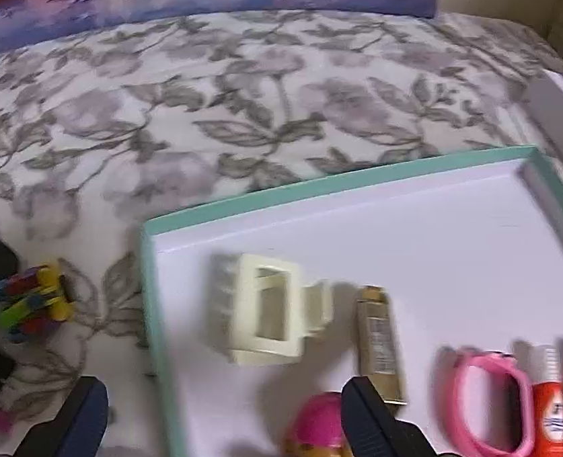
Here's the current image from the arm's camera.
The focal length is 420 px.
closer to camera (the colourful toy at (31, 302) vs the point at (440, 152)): The colourful toy at (31, 302)
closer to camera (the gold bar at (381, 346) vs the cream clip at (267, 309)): The gold bar
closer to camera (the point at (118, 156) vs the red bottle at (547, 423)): The red bottle at (547, 423)
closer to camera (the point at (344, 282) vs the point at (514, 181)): The point at (344, 282)
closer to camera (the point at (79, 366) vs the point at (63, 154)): The point at (79, 366)
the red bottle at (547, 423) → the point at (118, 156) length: 322 mm
